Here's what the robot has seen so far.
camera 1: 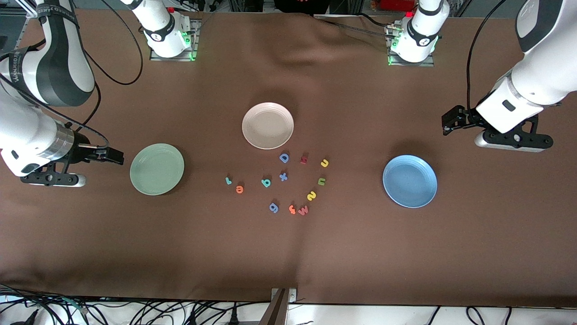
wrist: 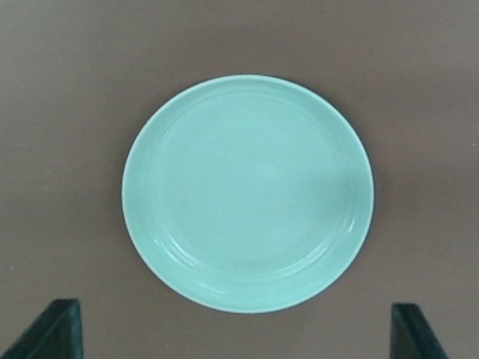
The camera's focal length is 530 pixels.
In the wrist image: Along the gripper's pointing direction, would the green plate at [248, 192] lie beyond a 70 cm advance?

no

